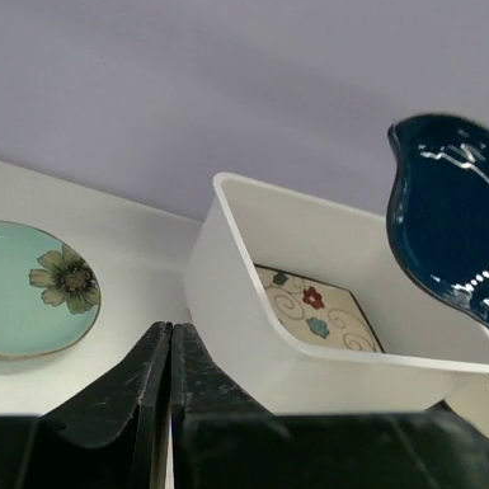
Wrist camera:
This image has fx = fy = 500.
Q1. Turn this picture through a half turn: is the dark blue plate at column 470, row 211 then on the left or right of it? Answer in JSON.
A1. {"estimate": "left"}

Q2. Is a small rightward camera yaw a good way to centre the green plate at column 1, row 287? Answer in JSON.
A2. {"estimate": "no"}

